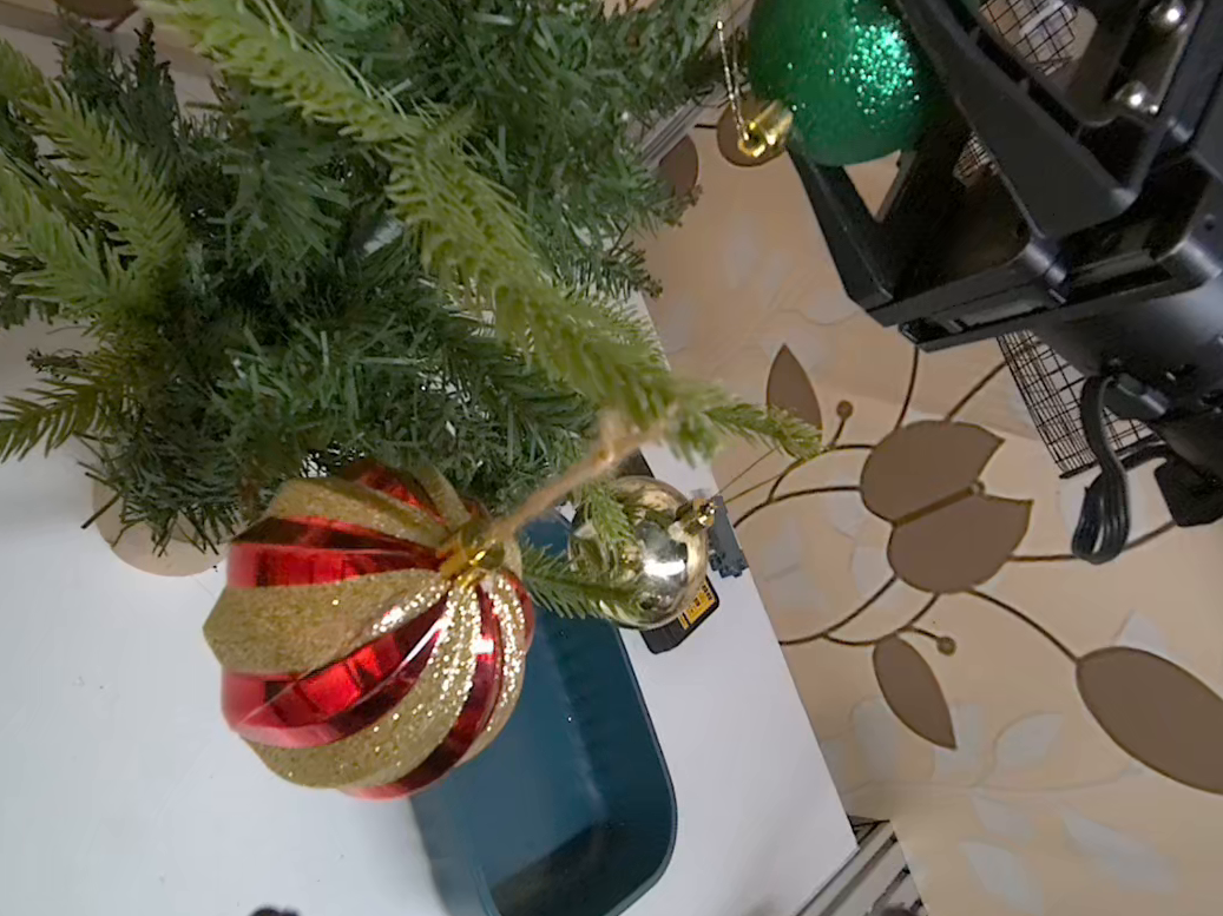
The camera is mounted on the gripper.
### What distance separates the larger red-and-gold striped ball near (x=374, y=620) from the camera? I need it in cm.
Around 15.9cm.

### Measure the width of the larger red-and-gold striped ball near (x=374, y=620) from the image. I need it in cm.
Around 6.8cm.

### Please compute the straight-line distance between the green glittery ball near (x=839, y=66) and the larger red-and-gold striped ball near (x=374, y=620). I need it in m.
Around 0.174m.

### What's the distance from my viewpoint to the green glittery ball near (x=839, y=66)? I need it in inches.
Around 8.0in.

